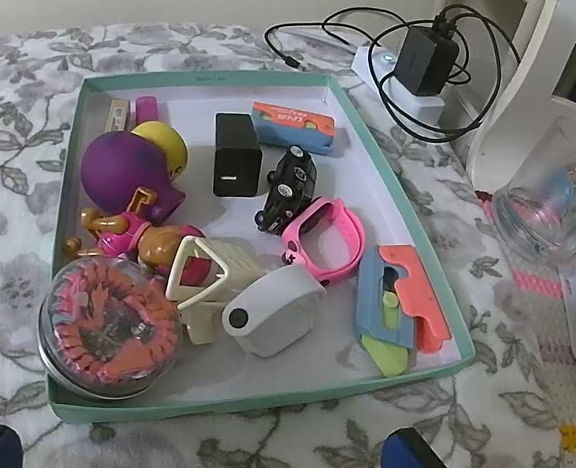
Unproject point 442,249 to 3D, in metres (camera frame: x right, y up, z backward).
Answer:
(0.118, -0.008, -0.317)

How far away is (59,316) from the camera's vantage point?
170mm

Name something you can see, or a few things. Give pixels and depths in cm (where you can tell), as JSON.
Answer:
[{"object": "shallow teal box", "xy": [395, 170]}, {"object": "black toy car", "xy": [285, 188], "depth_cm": 26.9}, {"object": "round tin", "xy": [108, 330], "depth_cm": 17.9}, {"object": "white case", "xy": [271, 315], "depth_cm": 19.9}, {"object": "black charger cube", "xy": [236, 154], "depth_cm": 27.7}, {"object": "purple ball toy", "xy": [115, 170], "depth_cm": 23.6}]

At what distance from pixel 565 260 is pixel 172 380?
0.361m

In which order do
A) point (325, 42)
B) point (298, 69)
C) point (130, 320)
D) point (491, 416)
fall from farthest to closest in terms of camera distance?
point (325, 42), point (298, 69), point (491, 416), point (130, 320)

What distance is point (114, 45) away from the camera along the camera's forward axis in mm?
444

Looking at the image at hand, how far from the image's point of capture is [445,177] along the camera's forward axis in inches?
14.91

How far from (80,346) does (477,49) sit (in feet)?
2.274

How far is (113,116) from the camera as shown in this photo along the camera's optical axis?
12.32 inches

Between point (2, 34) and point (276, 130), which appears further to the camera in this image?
point (2, 34)

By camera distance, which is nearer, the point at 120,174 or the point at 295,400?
the point at 295,400

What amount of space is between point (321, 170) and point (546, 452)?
0.864 ft

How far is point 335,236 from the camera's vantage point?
11.65 inches

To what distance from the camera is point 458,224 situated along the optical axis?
1.118 feet

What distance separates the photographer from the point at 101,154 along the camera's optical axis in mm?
237

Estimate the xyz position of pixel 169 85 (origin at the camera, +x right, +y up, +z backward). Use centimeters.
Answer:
(-9.9, 13.5, -36.2)

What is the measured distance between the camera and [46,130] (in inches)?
12.83

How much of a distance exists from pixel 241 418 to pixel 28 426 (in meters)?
0.112
